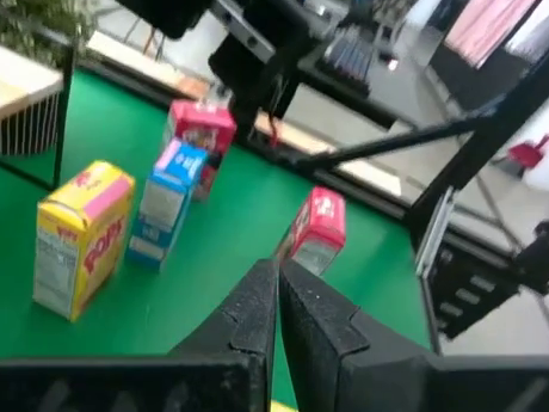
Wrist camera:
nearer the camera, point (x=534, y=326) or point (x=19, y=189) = point (x=19, y=189)
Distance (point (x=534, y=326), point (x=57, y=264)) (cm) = 276
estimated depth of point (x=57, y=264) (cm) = 29
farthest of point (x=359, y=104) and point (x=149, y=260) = point (x=359, y=104)
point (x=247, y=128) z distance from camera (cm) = 67
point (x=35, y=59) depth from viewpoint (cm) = 35
